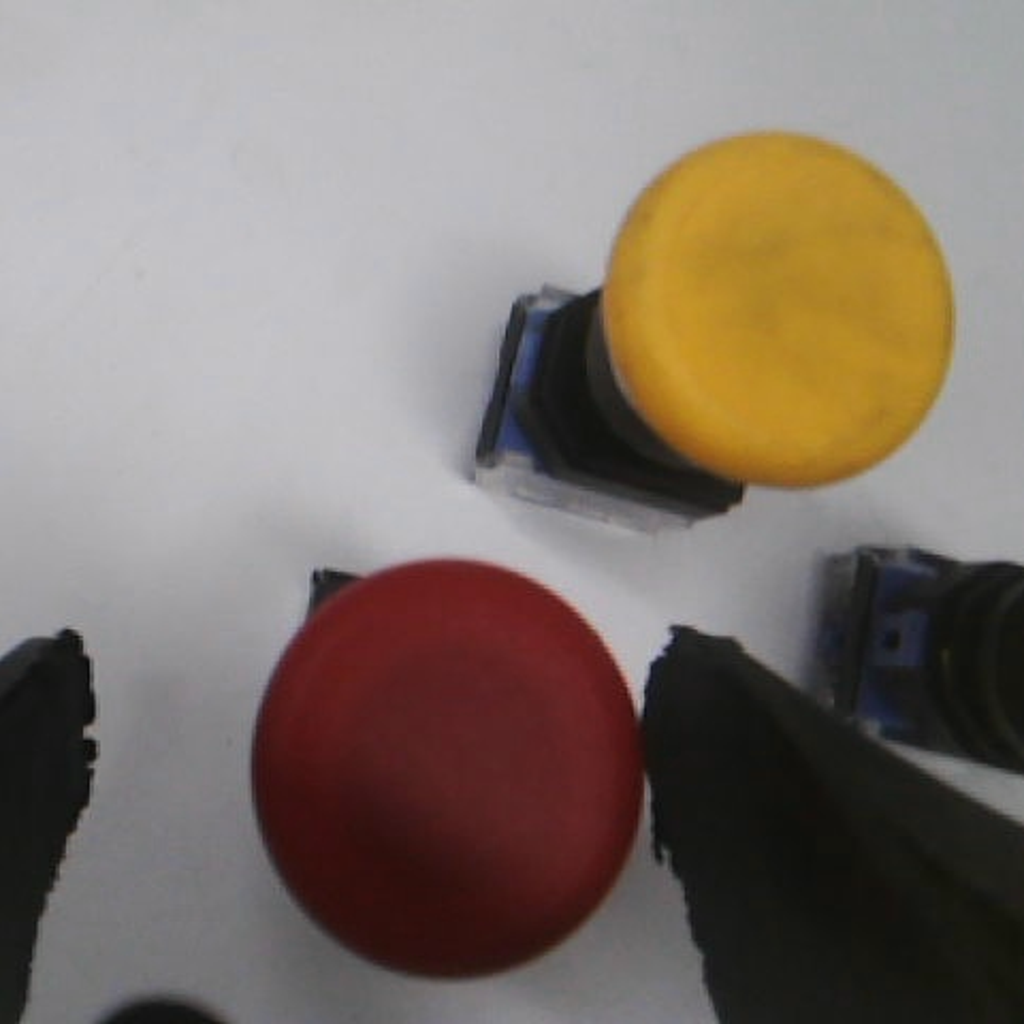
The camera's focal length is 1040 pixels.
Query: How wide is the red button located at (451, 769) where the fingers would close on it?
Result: It's about 4 centimetres across.
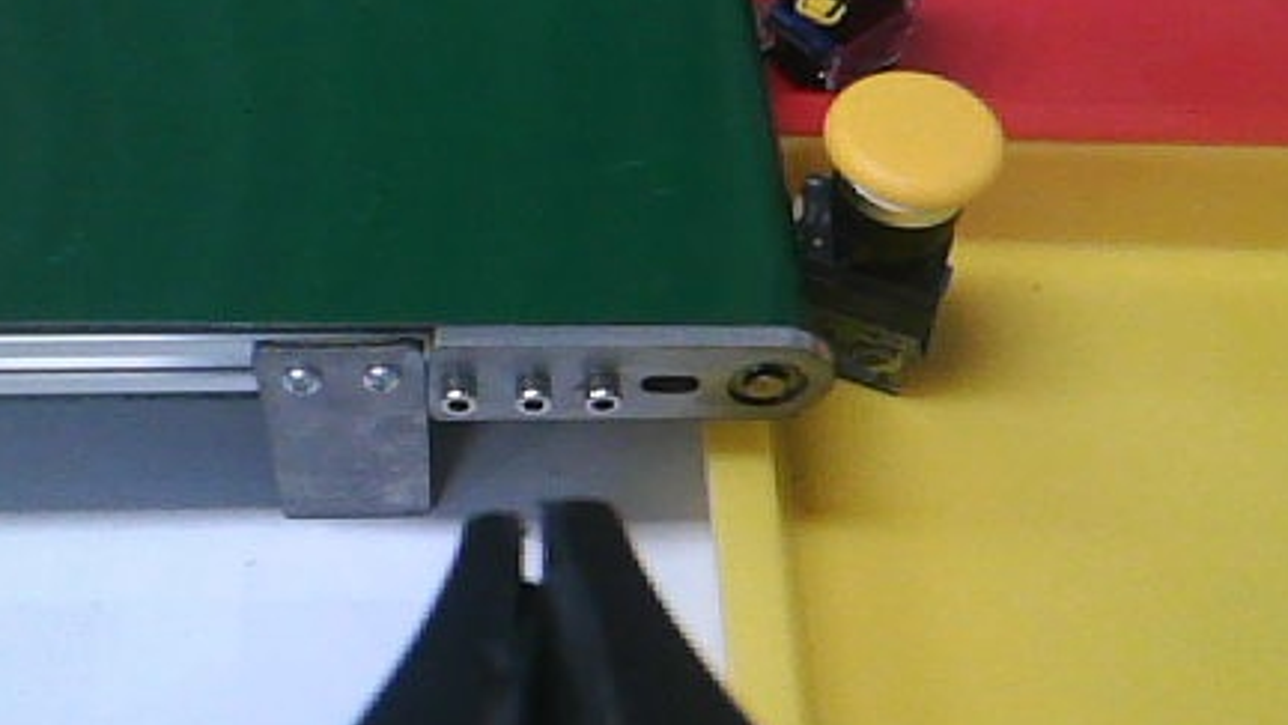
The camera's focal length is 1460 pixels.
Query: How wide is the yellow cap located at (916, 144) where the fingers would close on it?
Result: It's about 3 centimetres across.
